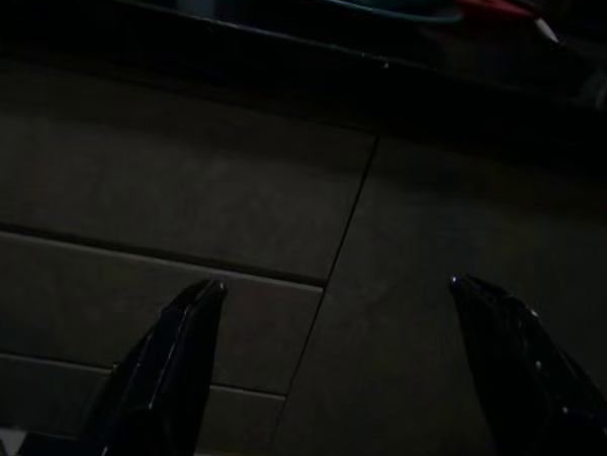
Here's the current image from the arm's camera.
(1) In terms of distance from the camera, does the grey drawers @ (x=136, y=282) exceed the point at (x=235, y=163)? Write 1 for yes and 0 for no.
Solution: 1
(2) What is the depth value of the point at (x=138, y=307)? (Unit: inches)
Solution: 17.7 inches
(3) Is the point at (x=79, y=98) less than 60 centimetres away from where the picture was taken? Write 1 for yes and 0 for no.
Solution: 1
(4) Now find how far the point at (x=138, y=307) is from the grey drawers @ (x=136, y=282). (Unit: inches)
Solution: 1.7 inches
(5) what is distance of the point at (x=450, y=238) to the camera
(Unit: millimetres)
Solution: 360 millimetres
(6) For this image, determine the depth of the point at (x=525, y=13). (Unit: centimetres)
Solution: 43.3 centimetres
